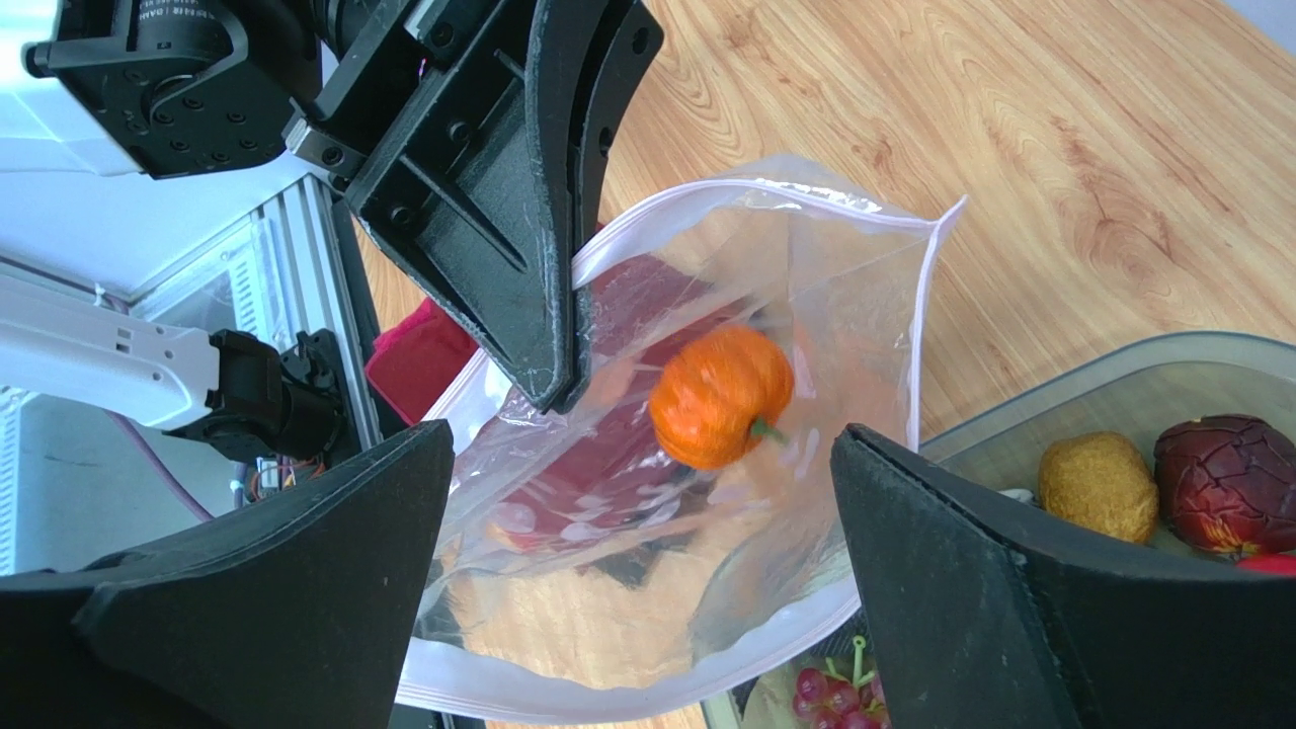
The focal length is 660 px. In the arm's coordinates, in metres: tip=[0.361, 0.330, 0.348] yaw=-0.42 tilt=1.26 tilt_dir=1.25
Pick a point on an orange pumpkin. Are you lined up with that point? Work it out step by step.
Orange pumpkin: at (722, 393)
Where the gripper would land, going straight down: (790, 552)
Offset right in the picture ≈ 0.015 m (measured parallel to the ground, though from here the point appears left of the landing spot)
Offset up in the picture ≈ 0.018 m
Picture right, in the arm's axes = (cos(yaw), sin(yaw)) = (cos(-0.42), sin(-0.42)) = (0.913, -0.408)
Picture up, in the arm's axes = (-sin(yaw), cos(yaw)) = (0.408, 0.913)
Move = offset right × picture right + offset up × picture up = 0.015 × (0.913, -0.408) + 0.018 × (0.408, 0.913) = (0.021, 0.010) m
New position = tip + move = (0.361, 0.330) + (0.021, 0.010) = (0.382, 0.340) m
Length of the move = √(0.021² + 0.010²) = 0.023 m
Lined up (within 0.02 m)? 0.023 ≥ 0.02, so no
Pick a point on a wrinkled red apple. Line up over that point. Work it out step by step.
Wrinkled red apple: at (1226, 459)
Where the gripper would land, going straight down: (790, 552)
Offset right in the picture ≈ 0.227 m
Offset up in the picture ≈ 0.032 m
Picture right, in the arm's axes = (cos(yaw), sin(yaw)) = (cos(-0.42), sin(-0.42)) = (0.913, -0.408)
Picture up, in the arm's axes = (-sin(yaw), cos(yaw)) = (0.408, 0.913)
Move = offset right × picture right + offset up × picture up = 0.227 × (0.913, -0.408) + 0.032 × (0.408, 0.913) = (0.220, -0.063) m
New position = tip + move = (0.361, 0.330) + (0.220, -0.063) = (0.581, 0.267) m
Length of the move = √(0.220² + (-0.063)²) = 0.229 m
Lined up to begin with (within 0.02 m)? 0.229 ≥ 0.02, so no
